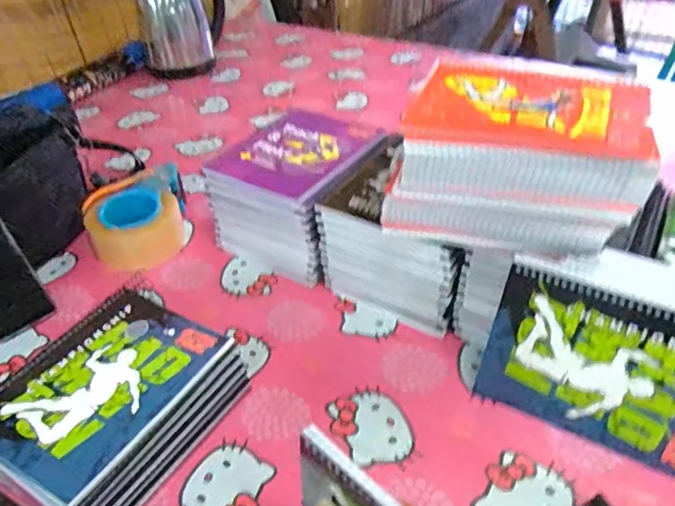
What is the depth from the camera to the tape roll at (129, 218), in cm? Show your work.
Edge pixels: (84, 225), (183, 194)
True size parallel to the image plane ~ 14.3 cm
Size in pixels = sqrt((183 - 84)**2 + (225 - 194)**2) = 104 px
Focal length ~ 530 px
Distance = focal length * true size / size in pixels = 530 * 14.3 / 104 = 72.9 cm
